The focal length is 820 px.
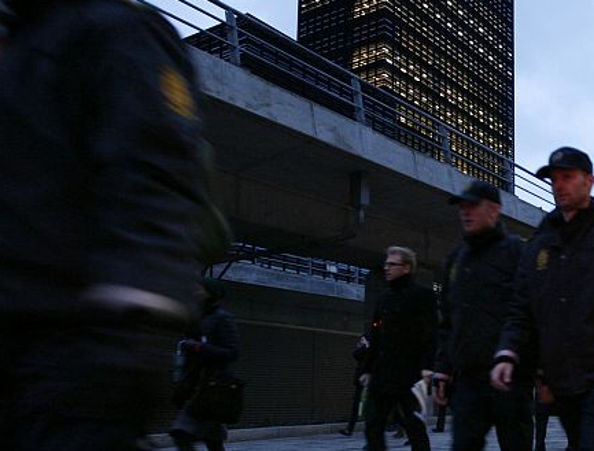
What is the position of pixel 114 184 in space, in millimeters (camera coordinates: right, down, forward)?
(-315, -70, 1483)

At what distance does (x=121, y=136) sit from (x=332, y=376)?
15461 millimetres

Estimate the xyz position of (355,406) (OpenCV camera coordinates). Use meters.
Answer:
(1.04, 3.20, 14.32)

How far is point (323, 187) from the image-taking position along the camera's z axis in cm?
1437

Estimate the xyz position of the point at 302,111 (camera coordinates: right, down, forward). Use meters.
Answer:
(0.09, -1.65, 12.08)

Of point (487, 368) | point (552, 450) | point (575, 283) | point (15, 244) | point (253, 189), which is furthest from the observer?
point (253, 189)

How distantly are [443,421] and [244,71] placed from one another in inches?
297

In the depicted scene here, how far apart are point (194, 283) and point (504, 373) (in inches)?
98.2

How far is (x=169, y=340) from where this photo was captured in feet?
4.93

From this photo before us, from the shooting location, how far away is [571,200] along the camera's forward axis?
11.9ft

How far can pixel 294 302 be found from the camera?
52.5 feet

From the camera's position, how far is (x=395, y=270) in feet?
21.1

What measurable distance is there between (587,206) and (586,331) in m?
0.61

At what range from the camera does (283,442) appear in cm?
1320

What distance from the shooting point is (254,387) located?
14.5 meters

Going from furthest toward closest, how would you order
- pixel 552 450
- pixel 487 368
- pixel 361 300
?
pixel 361 300 > pixel 552 450 > pixel 487 368

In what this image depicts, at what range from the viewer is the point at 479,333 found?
4.37m

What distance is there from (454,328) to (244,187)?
366 inches

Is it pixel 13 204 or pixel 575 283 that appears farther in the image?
pixel 575 283

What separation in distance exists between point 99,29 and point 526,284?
2.71 meters

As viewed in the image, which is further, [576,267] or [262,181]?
[262,181]

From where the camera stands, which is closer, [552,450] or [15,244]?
[15,244]

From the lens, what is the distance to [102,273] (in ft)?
4.72
